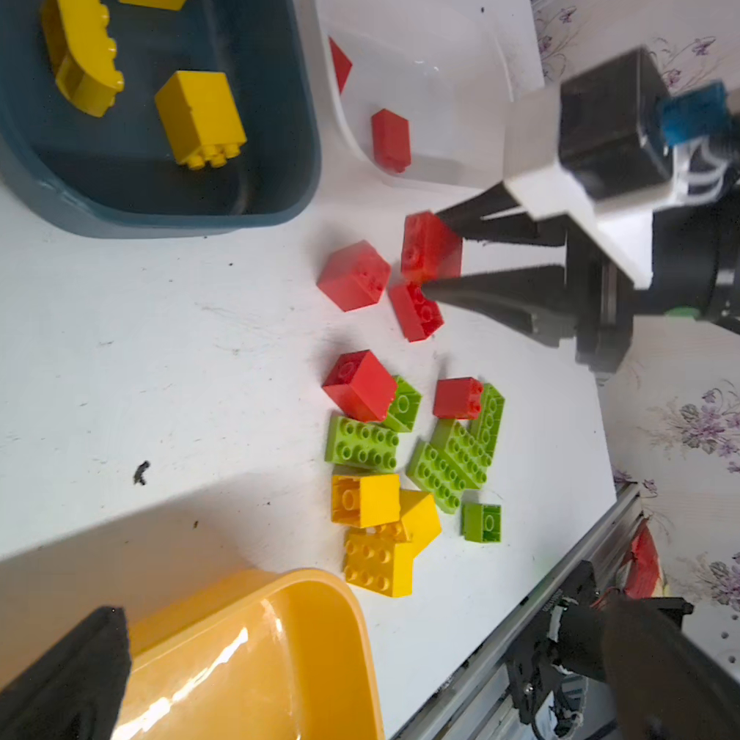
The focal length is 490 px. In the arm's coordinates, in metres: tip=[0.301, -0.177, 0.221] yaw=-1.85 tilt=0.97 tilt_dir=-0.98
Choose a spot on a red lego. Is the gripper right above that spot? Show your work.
Red lego: pixel (359, 383)
Going straight down, the gripper lands at: (86, 526)
Gap right in the image ≈ 0.156 m
Gap up in the image ≈ 0.079 m
Image right, in the arm's axes = (cos(yaw), sin(yaw)) = (cos(-1.85), sin(-1.85)) = (-0.276, -0.961)
Image up, in the arm's axes = (-sin(yaw), cos(yaw)) = (0.961, -0.276)
Move = gap right * image right + gap up * image up = 0.156 * (-0.276, -0.961) + 0.079 * (0.961, -0.276) = (0.033, -0.172) m
New position = tip + move = (0.301, -0.177) + (0.033, -0.172) = (0.334, -0.349) m
Length of the move = sqrt(0.033^2 + (-0.172)^2) = 0.175 m
Lined up (within 0.02 m)? 0.175 >= 0.02, so no
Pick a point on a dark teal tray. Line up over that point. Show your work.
Dark teal tray: pixel (95, 175)
Going straight down, the gripper lands at: (86, 526)
Gap right in the image ≈ -0.016 m
Gap up in the image ≈ 0.171 m
Image right, in the arm's axes = (cos(yaw), sin(yaw)) = (cos(-1.85), sin(-1.85)) = (-0.276, -0.961)
Image up, in the arm's axes = (-sin(yaw), cos(yaw)) = (0.961, -0.276)
Move = gap right * image right + gap up * image up = -0.016 * (-0.276, -0.961) + 0.171 * (0.961, -0.276) = (0.169, -0.032) m
New position = tip + move = (0.301, -0.177) + (0.169, -0.032) = (0.470, -0.209) m
Length of the move = sqrt(0.169^2 + (-0.032)^2) = 0.172 m
Lined up to begin with (within 0.02 m)? 0.172 >= 0.02, so no
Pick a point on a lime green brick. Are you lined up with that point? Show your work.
Lime green brick: pixel (359, 444)
Going straight down, the gripper lands at: (86, 526)
Gap right in the image ≈ 0.176 m
Gap up in the image ≈ 0.041 m
Image right, in the arm's axes = (cos(yaw), sin(yaw)) = (cos(-1.85), sin(-1.85)) = (-0.276, -0.961)
Image up, in the arm's axes = (-sin(yaw), cos(yaw)) = (0.961, -0.276)
Move = gap right * image right + gap up * image up = 0.176 * (-0.276, -0.961) + 0.041 * (0.961, -0.276) = (-0.009, -0.180) m
New position = tip + move = (0.301, -0.177) + (-0.009, -0.180) = (0.292, -0.357) m
Length of the move = sqrt((-0.009)^2 + (-0.180)^2) = 0.180 m
Lined up (within 0.02 m)? 0.180 >= 0.02, so no
